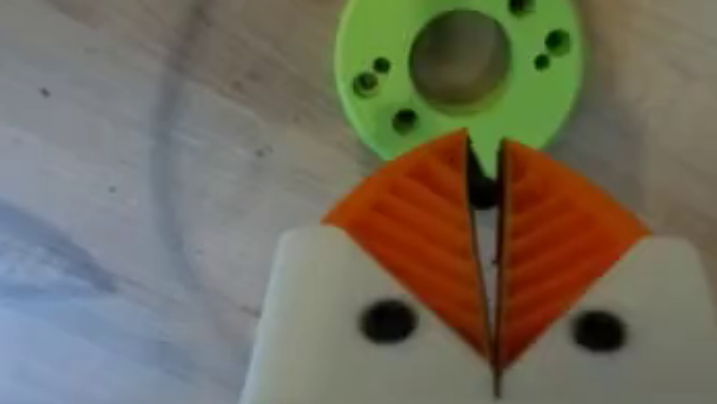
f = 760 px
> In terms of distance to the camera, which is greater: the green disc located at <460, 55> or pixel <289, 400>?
The green disc located at <460, 55>.
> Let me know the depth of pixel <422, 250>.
About 0.169 m.
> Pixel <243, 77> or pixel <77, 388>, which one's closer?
Pixel <243, 77>.
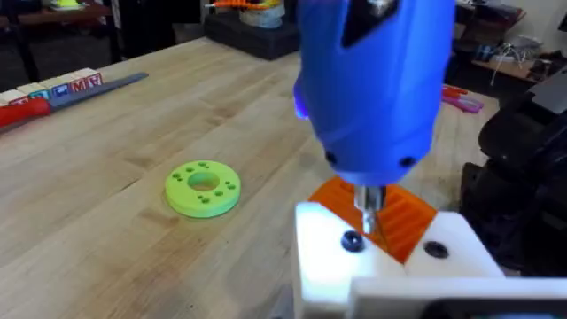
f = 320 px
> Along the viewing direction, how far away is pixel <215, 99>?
About 0.606 m.
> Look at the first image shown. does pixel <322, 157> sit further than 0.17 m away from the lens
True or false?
True.
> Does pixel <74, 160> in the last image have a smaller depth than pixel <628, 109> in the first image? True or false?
False.
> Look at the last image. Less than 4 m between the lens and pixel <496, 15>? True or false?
True.
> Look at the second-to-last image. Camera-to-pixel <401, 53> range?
About 0.256 m.
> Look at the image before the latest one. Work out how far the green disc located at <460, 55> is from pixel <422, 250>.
About 0.123 m.
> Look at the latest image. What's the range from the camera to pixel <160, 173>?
About 0.421 m.
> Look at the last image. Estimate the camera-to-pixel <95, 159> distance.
About 0.426 m.
